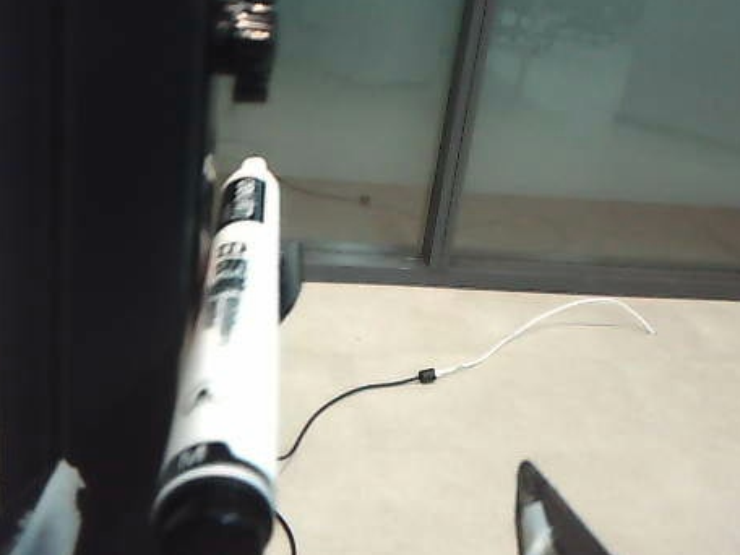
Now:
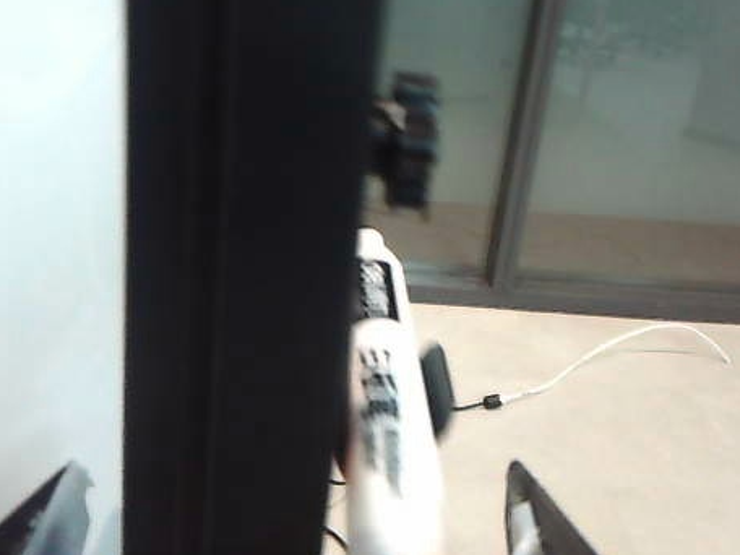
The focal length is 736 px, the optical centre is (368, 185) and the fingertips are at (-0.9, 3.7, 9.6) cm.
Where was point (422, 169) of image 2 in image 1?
[267, 65]
